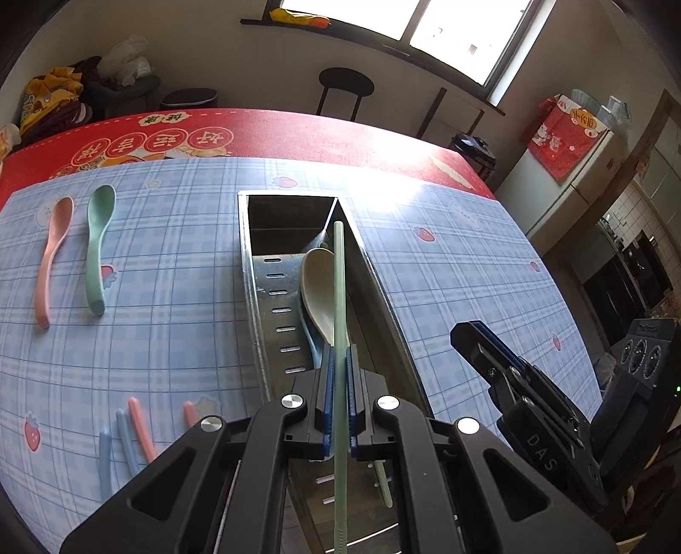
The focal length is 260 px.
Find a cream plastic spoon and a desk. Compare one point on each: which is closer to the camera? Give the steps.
Cream plastic spoon: pixel (319, 290), depth ≈ 19.2 cm
Desk: pixel (170, 298), depth ≈ 17.2 cm
Compare the depths: 17.2 < 19.2
Closer to the camera: desk
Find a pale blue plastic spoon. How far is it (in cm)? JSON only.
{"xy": [313, 345], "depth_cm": 17.4}
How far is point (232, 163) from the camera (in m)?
0.286
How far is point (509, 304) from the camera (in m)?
0.295
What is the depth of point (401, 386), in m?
0.162
